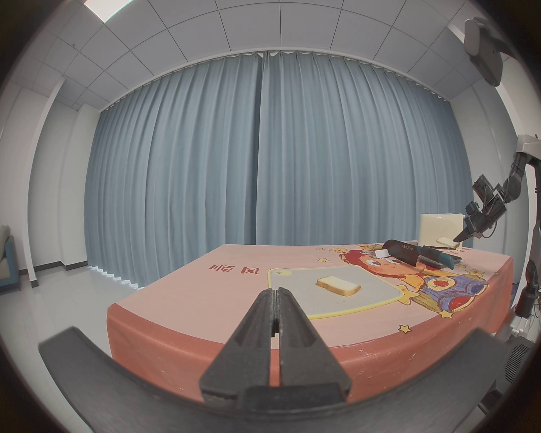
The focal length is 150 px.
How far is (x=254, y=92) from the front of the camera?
1.169m

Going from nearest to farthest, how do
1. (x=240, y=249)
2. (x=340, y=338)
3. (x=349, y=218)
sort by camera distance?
(x=340, y=338), (x=240, y=249), (x=349, y=218)

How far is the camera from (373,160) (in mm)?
1134

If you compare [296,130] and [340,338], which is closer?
[340,338]

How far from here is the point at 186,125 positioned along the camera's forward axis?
47.63 inches

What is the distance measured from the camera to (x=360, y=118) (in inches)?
45.26

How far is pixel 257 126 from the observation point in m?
1.180

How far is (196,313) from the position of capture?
182 mm

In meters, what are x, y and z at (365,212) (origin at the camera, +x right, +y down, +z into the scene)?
(0.842, -0.021, 1.162)

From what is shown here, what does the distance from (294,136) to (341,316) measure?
4.336ft

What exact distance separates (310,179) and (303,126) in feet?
1.623

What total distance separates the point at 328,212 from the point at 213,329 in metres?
1.162

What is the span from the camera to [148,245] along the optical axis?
1.236 meters

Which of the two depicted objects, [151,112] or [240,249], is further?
[151,112]

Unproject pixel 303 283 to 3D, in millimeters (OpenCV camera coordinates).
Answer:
(72, 147, 294)

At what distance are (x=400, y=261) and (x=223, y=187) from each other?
1.213 m

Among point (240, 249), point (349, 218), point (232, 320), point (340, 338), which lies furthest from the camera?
point (349, 218)

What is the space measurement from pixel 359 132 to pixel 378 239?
102.8cm

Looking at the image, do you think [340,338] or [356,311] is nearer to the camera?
[340,338]

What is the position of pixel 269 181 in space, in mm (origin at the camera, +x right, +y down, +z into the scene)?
(-10, -275, 1195)

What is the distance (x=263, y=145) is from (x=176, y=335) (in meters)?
1.259

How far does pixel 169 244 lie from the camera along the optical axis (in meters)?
1.211

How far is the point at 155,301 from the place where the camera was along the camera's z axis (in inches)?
7.49
